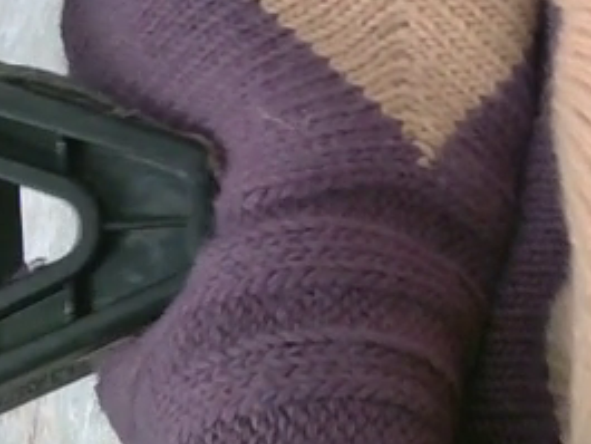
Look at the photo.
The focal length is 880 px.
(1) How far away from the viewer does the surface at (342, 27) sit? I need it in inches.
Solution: 3.2 in
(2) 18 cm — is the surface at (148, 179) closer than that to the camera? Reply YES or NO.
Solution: YES
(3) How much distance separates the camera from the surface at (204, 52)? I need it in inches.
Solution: 3.4 in
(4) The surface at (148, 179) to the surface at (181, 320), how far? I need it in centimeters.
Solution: 1.7 cm
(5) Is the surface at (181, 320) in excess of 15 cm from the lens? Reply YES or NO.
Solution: NO
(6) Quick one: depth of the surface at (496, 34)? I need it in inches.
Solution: 3.2 in
